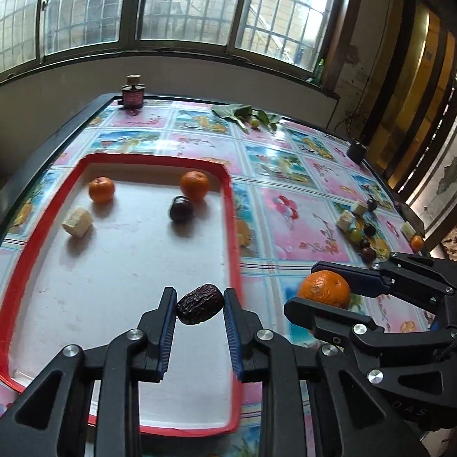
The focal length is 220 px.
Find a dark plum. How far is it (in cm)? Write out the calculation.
Location: (181, 208)
Opposite edges: (181, 196), (181, 223)
Span in the image = 223 − 196 = 27 px
Actual span ≈ 3.0 cm
Distance from the camera = focal length × actual span ÷ span in the image = 220 × 3.0 ÷ 27 = 24.4 cm
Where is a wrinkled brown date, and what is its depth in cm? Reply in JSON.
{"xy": [200, 308], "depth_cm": 11.4}
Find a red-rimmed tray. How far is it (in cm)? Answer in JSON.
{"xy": [26, 260], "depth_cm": 16.3}
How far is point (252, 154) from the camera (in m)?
0.383
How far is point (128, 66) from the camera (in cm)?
90.5
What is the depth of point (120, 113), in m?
0.446
